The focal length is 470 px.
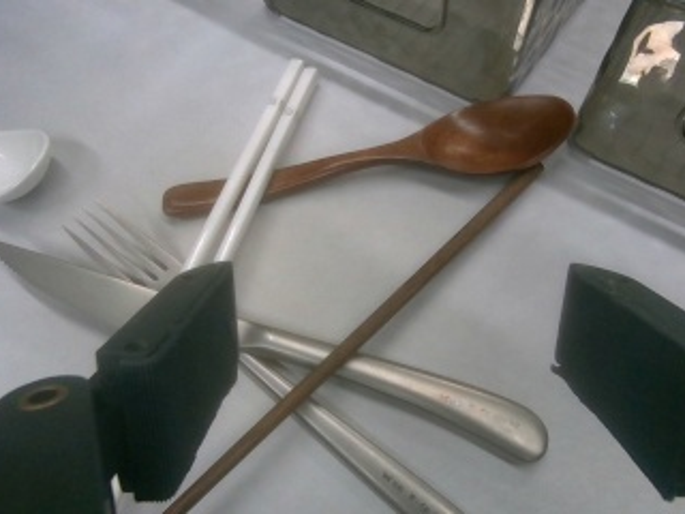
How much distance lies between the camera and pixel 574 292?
0.294 feet

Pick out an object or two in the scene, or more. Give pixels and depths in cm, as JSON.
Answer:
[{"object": "knife", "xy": [384, 375], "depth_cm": 16.9}, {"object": "fork", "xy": [123, 247], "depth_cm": 21.1}]

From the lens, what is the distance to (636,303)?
78mm

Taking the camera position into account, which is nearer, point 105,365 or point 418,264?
point 105,365

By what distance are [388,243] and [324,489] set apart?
0.098m

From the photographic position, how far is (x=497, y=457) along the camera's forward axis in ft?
0.524

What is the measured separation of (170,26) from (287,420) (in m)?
0.229

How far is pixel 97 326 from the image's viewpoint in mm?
195

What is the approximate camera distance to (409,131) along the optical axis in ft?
0.726

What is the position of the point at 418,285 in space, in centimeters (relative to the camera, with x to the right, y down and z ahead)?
(3.1, 1.2, 18.7)

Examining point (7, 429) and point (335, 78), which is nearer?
point (7, 429)

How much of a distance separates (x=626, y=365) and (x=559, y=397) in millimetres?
100

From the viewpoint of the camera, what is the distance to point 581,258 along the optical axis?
187 mm

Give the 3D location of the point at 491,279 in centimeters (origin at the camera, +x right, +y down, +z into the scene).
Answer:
(6.0, 0.9, 18.7)

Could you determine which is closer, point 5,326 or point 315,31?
point 5,326

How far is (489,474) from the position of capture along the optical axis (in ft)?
0.519

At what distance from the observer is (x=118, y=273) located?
0.205m

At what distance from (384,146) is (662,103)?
105 millimetres
